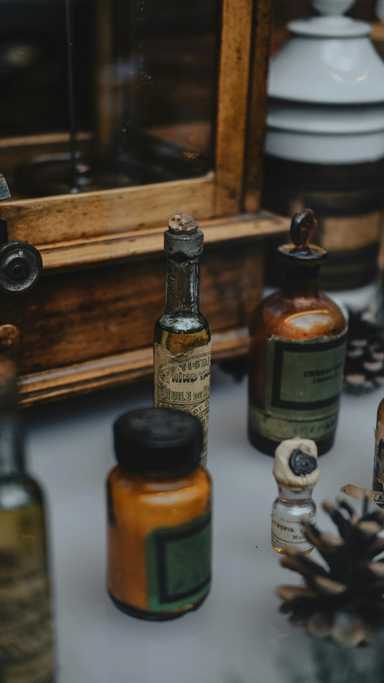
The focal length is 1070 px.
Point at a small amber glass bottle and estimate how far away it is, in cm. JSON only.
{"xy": [182, 328], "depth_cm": 54.6}
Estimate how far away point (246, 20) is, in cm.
62.4
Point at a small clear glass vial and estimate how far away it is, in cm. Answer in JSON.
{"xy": [294, 493], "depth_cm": 52.3}
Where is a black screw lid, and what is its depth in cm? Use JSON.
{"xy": [158, 441], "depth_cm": 46.8}
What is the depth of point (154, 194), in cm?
63.5
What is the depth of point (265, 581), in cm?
52.6
